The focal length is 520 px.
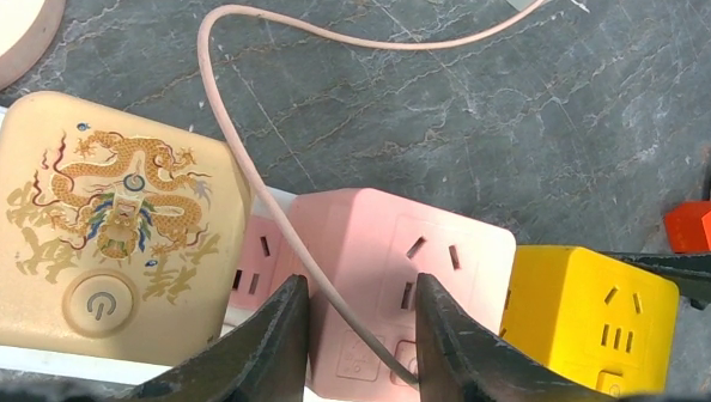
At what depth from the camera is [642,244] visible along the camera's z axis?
31.6 centimetres

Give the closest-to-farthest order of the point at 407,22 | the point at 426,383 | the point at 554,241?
the point at 426,383, the point at 407,22, the point at 554,241

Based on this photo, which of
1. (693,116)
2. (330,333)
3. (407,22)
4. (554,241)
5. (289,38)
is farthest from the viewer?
(693,116)

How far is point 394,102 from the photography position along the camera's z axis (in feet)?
0.81

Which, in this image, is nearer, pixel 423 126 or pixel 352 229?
pixel 352 229

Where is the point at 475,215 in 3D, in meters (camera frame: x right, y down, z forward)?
(0.062, 0.008, 0.265)

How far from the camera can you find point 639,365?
185 mm

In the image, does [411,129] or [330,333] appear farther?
[411,129]

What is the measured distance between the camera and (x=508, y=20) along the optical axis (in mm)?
272

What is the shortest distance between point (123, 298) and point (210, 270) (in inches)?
0.78

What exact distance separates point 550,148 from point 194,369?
0.25 meters

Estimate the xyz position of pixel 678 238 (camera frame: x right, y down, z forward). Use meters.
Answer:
(0.204, 0.024, 0.321)

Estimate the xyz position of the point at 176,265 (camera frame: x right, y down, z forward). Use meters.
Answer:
(-0.042, 0.015, 0.122)

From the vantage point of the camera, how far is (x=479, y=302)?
0.16 metres

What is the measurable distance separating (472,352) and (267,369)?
0.04m

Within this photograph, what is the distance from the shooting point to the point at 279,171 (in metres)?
0.22

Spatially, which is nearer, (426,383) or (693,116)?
(426,383)

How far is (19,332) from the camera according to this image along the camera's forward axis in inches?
4.33

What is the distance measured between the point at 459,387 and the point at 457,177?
194 mm

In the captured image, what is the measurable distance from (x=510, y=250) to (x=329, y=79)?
0.382 ft

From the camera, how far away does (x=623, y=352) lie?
0.18 m

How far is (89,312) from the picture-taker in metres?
0.11
